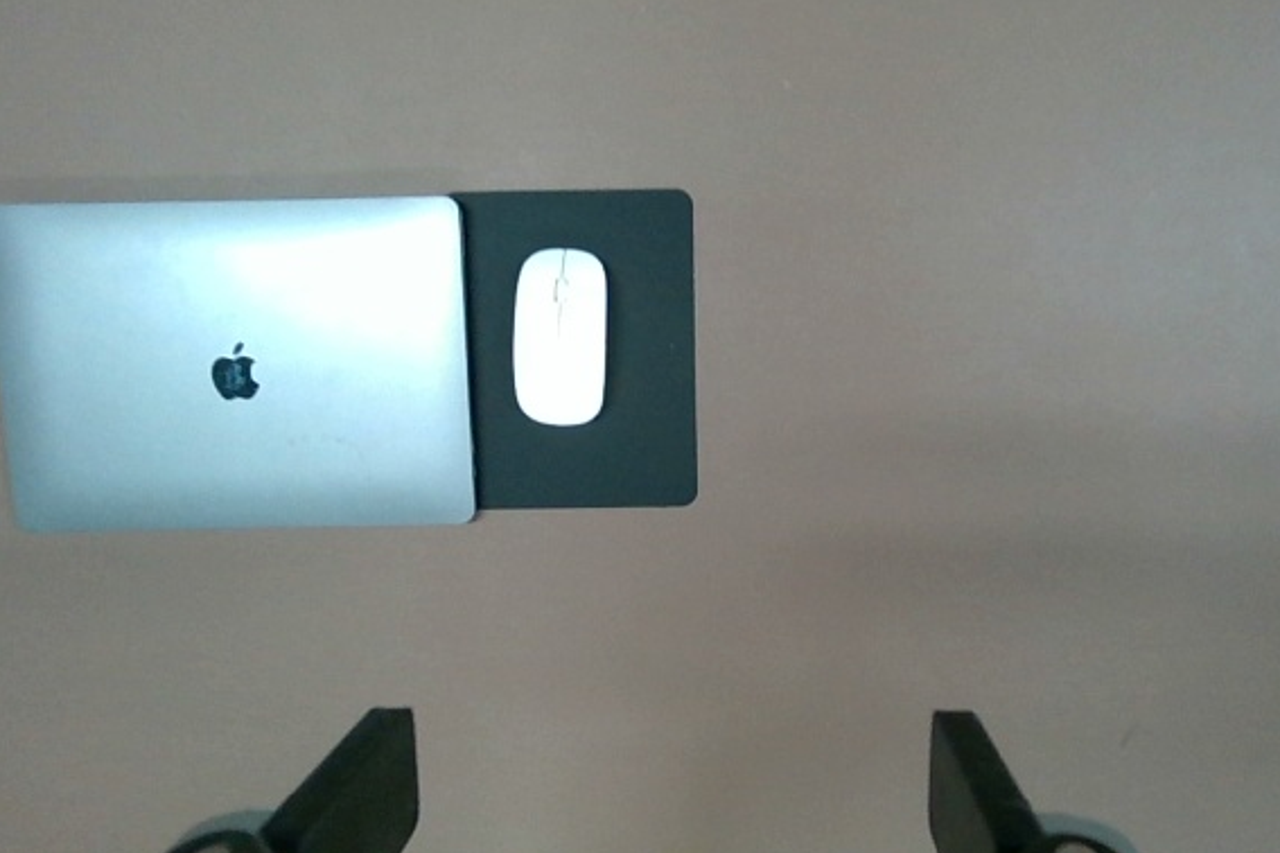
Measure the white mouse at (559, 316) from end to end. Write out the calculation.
True size ~ 11.3 cm
Edge pixels: (559, 249), (559, 425)
Size in the image = 425 - 249 = 176 px
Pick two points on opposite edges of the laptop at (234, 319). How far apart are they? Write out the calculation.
True size ~ 21.1 cm
Edge pixels: (232, 202), (238, 527)
Size in the image = sqrt((238 - 232)**2 + (527 - 202)**2) = 325 px
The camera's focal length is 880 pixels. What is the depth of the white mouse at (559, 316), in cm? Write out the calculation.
Depth = focal length * true size / size in the image = 880 * 11.3 / 176 = 56.5 cm
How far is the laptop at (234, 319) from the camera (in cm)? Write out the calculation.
Depth = focal length * true size / size in the image = 880 * 21.1 / 325 = 57.1 cm
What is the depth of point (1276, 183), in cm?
57.4
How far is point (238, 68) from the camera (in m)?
0.549
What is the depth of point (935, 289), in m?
0.576
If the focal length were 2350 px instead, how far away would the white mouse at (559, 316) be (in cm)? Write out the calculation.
Depth = focal length * true size / size in the image = 2350 * 11.3 / 176 = 150.9 cm
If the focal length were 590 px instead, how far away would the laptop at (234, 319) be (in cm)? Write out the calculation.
Depth = focal length * true size / size in the image = 590 * 21.1 / 325 = 38.3 cm
